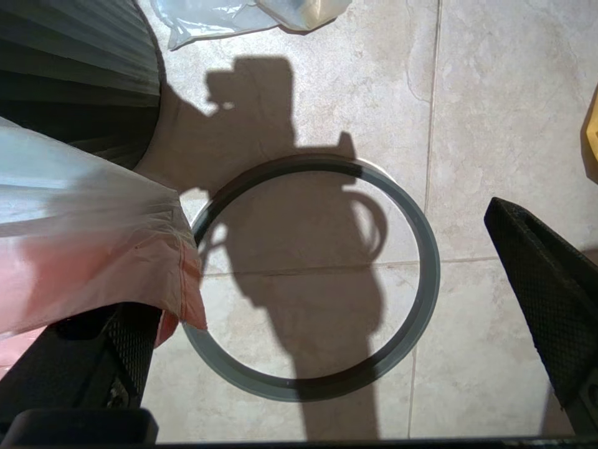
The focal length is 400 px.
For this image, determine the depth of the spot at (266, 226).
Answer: About 37.9 cm
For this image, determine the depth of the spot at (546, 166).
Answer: About 39.9 cm
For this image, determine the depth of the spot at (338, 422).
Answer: About 45.4 cm
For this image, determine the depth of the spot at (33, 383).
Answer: About 6.6 cm
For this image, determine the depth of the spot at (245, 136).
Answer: About 35.4 cm
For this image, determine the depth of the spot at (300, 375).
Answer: About 43.0 cm
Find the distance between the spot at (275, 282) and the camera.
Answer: About 39.6 cm
